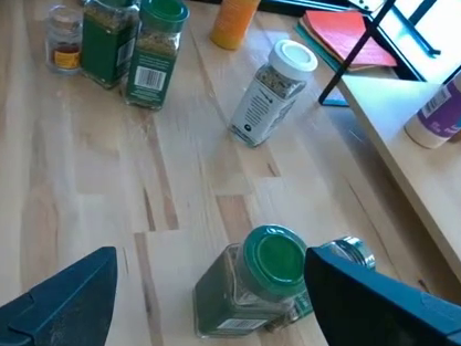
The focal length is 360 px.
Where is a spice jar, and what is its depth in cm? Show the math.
Pixel: (279, 83)
Edge pixels: (242, 138), (302, 45)
Size in pixels = √((302 - 242)² + (138 - 45)²) = 111 px
Actual size ≈ 11.0 cm
Distance from the camera = focal length · actual size / size in pixels = 360 · 11.0 / 111 = 35.7 cm
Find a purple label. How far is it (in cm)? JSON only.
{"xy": [449, 112], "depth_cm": 38.9}
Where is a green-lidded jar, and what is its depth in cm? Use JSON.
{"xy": [247, 287], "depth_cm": 20.4}
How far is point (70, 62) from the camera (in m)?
0.383
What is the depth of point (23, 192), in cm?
30.4
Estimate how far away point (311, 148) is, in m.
0.437
